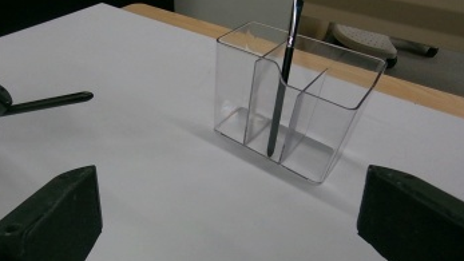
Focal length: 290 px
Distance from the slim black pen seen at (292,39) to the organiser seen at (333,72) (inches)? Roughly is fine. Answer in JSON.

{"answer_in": 2}

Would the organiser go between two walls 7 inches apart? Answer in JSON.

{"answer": true}

